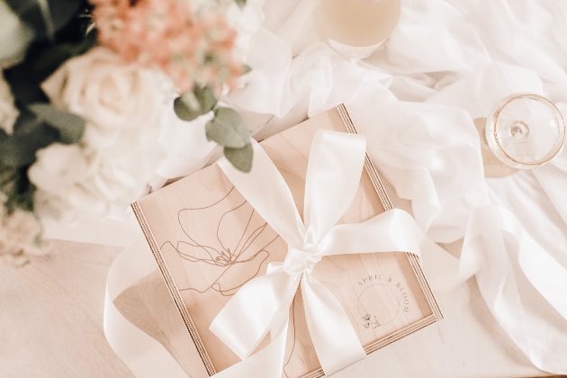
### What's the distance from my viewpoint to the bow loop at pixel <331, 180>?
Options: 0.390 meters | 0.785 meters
0.785 meters

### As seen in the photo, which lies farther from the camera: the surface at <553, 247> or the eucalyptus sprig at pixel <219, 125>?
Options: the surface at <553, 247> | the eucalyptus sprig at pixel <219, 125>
the surface at <553, 247>

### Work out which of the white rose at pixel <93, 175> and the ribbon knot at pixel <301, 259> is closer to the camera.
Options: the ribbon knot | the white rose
the white rose

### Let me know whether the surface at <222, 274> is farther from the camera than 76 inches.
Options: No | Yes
No

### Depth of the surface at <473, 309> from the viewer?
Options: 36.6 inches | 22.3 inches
36.6 inches

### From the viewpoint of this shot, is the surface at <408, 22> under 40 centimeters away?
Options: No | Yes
No

